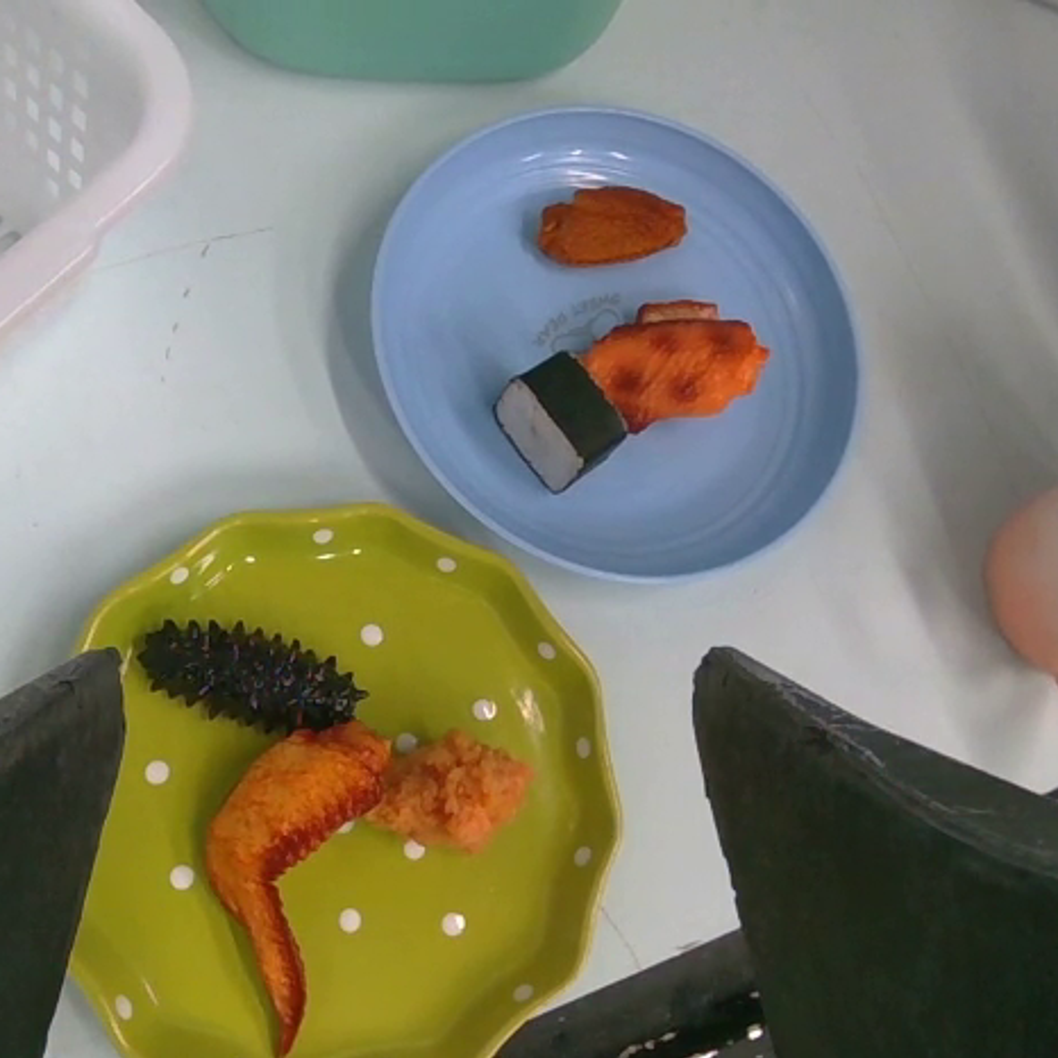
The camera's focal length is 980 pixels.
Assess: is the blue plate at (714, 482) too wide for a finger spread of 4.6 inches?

Yes

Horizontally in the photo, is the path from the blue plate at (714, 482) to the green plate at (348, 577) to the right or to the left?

Left

